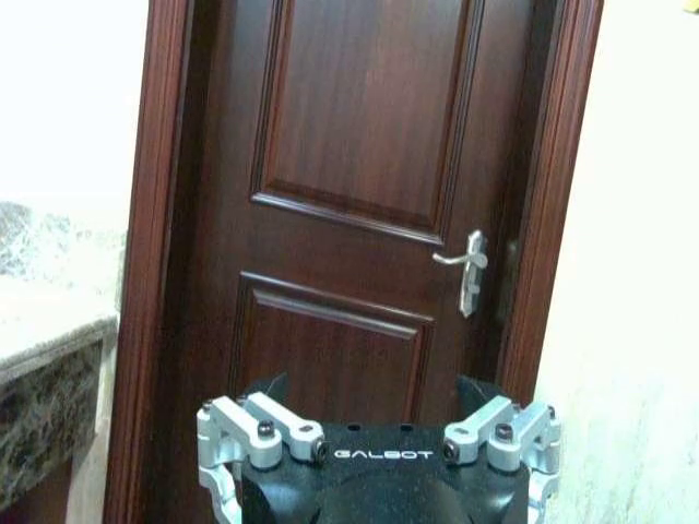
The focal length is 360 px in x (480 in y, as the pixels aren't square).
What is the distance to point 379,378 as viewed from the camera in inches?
32.08

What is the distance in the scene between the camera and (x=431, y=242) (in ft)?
2.607

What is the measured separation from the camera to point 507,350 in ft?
2.344

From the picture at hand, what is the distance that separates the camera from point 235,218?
2.568 ft

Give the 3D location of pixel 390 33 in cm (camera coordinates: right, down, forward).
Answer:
(7.4, -37.2, 76.7)

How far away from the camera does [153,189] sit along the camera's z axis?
680mm

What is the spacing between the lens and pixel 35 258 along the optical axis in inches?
27.58

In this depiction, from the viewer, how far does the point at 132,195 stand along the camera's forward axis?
2.242 ft

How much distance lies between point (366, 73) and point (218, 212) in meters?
0.390

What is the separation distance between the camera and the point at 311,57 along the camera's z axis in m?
0.765

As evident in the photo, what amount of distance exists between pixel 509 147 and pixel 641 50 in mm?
254

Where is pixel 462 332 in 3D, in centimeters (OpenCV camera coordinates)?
(24.1, 11.4, 81.0)

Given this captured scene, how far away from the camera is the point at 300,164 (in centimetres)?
78.1

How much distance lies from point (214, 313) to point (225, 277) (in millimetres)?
66

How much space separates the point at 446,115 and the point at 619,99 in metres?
0.321

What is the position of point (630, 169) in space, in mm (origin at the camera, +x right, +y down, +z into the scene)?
(530, -138, 692)

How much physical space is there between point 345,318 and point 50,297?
58.3 centimetres

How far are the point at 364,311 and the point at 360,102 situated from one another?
34.4 centimetres
